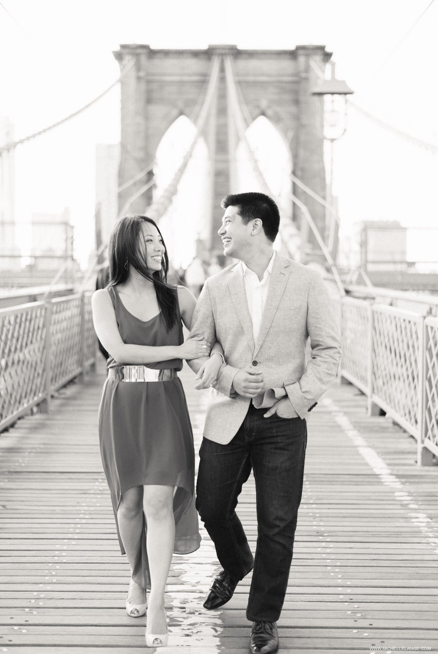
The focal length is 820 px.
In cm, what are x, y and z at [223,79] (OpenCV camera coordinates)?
(14, -742, 2447)

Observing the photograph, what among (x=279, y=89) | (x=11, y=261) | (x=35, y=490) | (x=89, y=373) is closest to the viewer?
(x=35, y=490)

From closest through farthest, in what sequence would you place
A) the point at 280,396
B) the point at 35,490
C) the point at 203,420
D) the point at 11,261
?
the point at 280,396, the point at 35,490, the point at 203,420, the point at 11,261

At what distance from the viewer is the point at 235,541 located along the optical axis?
87.1 inches

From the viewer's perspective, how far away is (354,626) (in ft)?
7.23

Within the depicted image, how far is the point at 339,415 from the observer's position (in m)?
5.44

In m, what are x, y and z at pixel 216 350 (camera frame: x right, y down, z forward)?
(-0.01, 0.06, 2.16)

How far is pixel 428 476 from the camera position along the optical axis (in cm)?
384

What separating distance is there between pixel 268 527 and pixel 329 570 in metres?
0.65

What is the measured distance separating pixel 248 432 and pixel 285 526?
0.84 feet

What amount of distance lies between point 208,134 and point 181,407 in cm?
2389

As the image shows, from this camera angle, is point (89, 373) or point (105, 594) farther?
point (89, 373)

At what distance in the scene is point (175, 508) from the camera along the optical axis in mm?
2283

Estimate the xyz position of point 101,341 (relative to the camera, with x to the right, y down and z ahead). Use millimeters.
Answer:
(-312, 40, 2170)

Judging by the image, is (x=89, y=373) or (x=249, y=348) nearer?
(x=249, y=348)

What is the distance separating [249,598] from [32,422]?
328 centimetres

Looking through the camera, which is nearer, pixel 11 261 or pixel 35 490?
pixel 35 490

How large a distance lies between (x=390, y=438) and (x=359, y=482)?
103 centimetres

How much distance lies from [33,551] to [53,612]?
0.52 metres

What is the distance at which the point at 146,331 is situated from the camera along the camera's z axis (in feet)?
7.15

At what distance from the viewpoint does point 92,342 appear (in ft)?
24.7

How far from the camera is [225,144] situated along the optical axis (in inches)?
1011

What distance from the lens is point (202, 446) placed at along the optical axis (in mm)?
2156
